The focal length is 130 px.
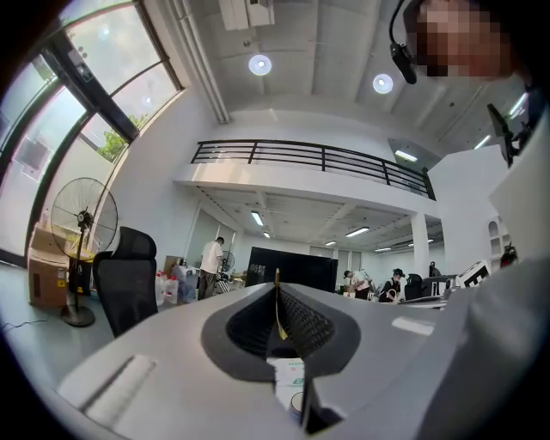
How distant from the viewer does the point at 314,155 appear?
2528 mm

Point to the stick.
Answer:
(277,306)

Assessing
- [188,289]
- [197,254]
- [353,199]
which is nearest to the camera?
[353,199]

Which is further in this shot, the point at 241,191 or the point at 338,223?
the point at 338,223

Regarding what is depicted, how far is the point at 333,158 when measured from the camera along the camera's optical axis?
2.481 metres

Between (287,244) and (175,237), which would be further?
(287,244)

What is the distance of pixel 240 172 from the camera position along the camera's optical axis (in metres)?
2.280

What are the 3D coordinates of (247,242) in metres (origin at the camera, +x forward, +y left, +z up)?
(6.060, 1.266, -1.119)

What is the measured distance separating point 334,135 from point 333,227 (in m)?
2.837

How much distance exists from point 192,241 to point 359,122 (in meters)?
5.771

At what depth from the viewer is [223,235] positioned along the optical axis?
5070mm

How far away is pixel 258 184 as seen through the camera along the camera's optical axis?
7.184ft

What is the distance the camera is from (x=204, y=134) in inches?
116.84

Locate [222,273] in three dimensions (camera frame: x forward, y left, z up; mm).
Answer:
(4215, 1857, -1936)

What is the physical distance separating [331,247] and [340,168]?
14.056 feet

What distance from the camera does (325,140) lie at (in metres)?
2.720

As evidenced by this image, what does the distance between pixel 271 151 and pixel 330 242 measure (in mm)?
4587

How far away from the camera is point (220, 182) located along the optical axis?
89.32 inches
